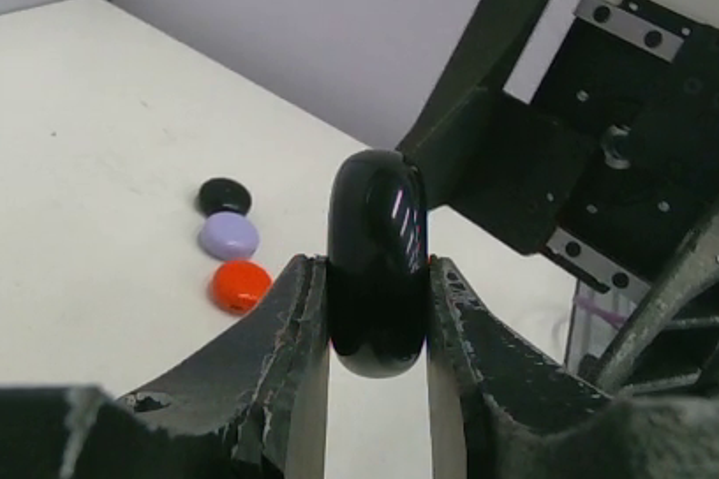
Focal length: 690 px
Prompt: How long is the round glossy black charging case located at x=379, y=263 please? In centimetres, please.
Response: 4.7 cm.

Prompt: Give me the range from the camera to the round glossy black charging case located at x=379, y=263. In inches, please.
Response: 5.1 in.

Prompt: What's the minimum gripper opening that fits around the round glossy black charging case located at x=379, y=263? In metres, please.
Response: 0.020 m.

